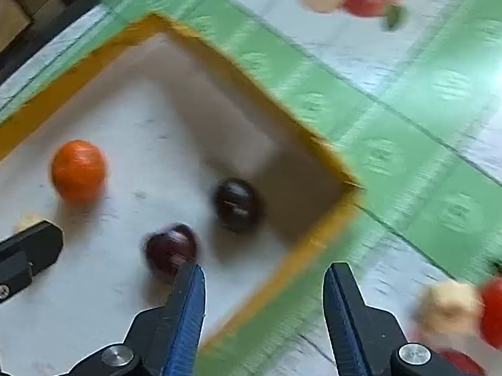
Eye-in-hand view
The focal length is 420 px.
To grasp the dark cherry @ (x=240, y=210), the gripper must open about 23 millimeters.
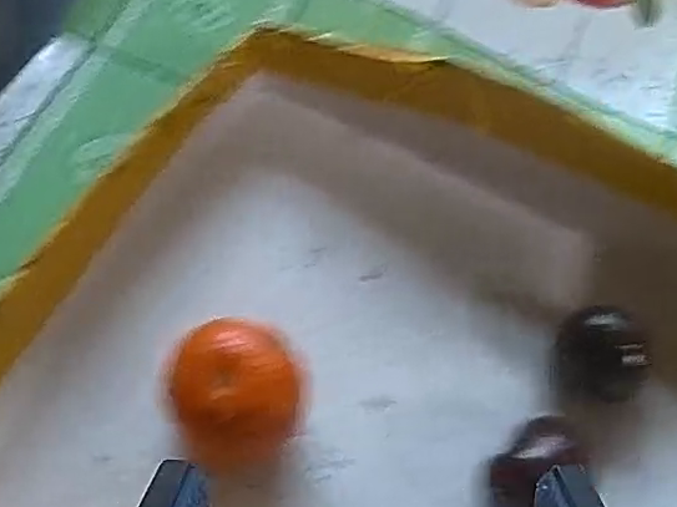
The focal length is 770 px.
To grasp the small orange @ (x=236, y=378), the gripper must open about 32 millimeters.
